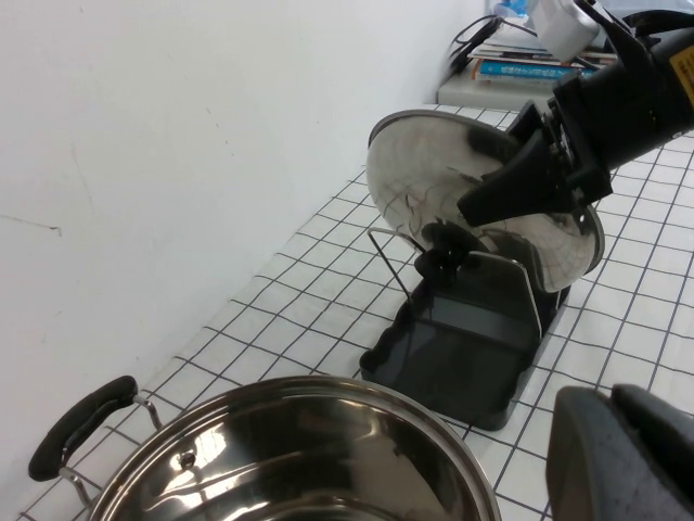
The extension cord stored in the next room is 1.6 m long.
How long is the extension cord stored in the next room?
1.6 m
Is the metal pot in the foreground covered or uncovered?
Uncovered
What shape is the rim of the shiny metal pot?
The pot's rim is round.
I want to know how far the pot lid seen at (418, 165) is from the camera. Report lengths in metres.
0.474
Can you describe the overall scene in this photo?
A shiny metal pot with a black handle sits in the foreground on a white surface with a dark grid pattern. Behind it, a black robotic gripper is at a glass lid over a black tray with metal wire supports. A plain white wall is on the left, and some books or papers are piled in the far background.
